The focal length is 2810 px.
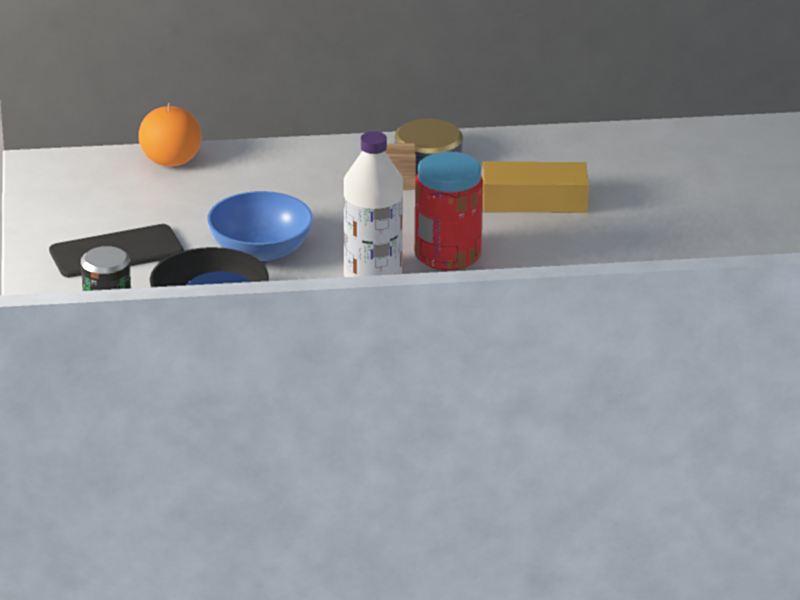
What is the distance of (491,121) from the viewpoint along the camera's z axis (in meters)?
3.908

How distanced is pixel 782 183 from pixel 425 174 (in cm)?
50.1

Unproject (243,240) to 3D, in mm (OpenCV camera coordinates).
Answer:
(-186, -71, 3330)

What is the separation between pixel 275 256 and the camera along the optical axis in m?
3.271

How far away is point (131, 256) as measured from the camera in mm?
3289

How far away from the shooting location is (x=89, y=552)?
281.0 centimetres

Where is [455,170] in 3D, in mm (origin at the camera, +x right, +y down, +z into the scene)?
(64, -149, 3239)

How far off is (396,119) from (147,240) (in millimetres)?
665

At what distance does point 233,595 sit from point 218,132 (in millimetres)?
1142

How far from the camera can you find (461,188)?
322.4 cm

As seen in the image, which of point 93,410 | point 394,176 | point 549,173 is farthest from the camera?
point 549,173

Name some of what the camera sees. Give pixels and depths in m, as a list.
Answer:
- block (535, 187): 3.380 m
- jar (448, 211): 3.234 m

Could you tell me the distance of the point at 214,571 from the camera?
9.319 feet

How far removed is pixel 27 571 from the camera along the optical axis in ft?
9.229

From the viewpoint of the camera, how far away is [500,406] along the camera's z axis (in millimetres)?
2773

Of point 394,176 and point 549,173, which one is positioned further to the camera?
point 549,173

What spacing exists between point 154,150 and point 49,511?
0.781 m

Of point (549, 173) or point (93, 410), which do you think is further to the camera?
point (549, 173)
